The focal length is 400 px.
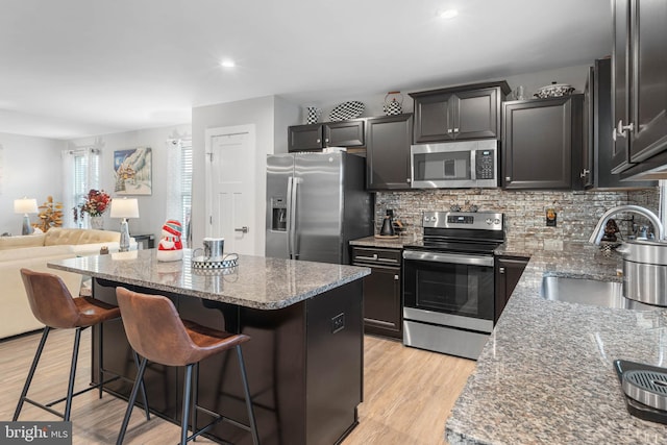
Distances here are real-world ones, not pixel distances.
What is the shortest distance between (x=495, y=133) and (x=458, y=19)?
1160 mm

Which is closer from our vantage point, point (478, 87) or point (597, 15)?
point (597, 15)

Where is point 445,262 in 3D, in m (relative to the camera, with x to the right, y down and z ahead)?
(0.95, 0.34, 3.37)

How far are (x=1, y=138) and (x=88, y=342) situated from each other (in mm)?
5573

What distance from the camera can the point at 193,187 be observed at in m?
5.09

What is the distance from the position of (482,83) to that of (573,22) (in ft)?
2.80

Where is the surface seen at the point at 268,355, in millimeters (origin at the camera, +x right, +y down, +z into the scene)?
(-319, 652, 1941)

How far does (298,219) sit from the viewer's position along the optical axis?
395 cm

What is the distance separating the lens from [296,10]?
2.54m

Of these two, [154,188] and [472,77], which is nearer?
[472,77]

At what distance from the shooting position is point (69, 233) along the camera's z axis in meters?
5.64

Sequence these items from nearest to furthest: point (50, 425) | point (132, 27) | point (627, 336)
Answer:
1. point (627, 336)
2. point (50, 425)
3. point (132, 27)

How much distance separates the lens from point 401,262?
11.8 ft

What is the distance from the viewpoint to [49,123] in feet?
20.3

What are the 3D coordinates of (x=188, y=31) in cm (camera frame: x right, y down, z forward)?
(-105, -137, 285)

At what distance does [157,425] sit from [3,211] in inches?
274

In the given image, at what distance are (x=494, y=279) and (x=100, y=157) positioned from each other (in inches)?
279

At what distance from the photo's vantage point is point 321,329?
194 cm

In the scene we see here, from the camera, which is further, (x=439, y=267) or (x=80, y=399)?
(x=439, y=267)

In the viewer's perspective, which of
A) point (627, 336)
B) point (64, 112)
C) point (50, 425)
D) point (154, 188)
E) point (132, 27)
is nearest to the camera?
point (627, 336)

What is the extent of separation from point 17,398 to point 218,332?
1741 millimetres

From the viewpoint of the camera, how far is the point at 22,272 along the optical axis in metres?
2.11

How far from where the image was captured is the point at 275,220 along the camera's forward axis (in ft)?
13.6
